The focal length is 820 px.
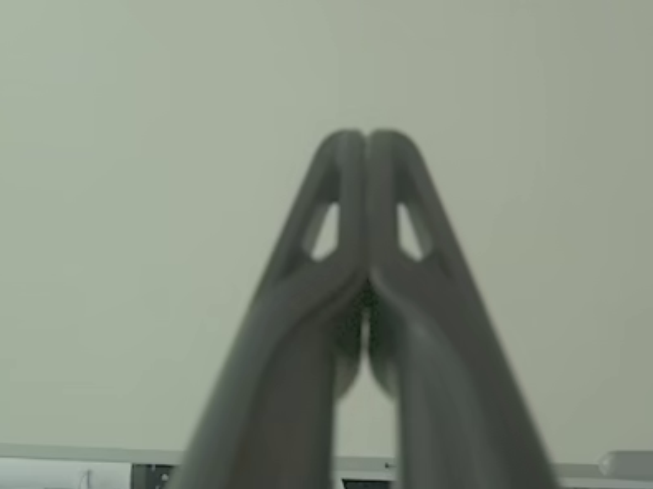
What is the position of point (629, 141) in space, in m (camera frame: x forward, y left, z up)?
(0.778, -0.297, 0.100)

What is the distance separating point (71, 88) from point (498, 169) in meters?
0.429

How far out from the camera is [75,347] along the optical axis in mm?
994

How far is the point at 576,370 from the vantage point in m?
0.961

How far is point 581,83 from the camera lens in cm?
74.7

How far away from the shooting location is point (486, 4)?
0.708 m

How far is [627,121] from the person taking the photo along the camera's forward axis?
767mm

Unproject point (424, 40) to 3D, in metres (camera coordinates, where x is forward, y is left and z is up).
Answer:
(0.734, -0.090, 0.189)

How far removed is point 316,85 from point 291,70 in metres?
0.028

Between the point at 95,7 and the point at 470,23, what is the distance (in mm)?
348

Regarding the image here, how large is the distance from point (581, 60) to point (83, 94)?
482mm

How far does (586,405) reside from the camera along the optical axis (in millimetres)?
992

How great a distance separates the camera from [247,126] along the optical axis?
0.803 meters

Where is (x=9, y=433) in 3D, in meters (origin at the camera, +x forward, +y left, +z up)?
(1.091, 0.400, -0.234)

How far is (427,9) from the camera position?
0.715m

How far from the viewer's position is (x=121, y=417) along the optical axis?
41.71 inches
